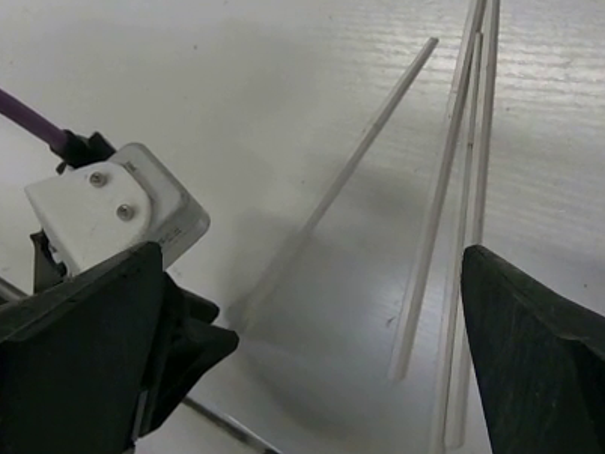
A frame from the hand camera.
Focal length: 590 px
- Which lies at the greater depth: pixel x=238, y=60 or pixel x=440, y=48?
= pixel x=238, y=60
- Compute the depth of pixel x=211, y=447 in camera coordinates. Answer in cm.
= 40.1
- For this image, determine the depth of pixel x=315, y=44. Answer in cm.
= 31.1
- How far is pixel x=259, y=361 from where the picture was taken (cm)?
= 36.8
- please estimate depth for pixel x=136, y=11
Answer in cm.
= 40.0
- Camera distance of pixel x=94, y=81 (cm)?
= 43.8
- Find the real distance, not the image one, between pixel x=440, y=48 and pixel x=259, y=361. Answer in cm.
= 21.3
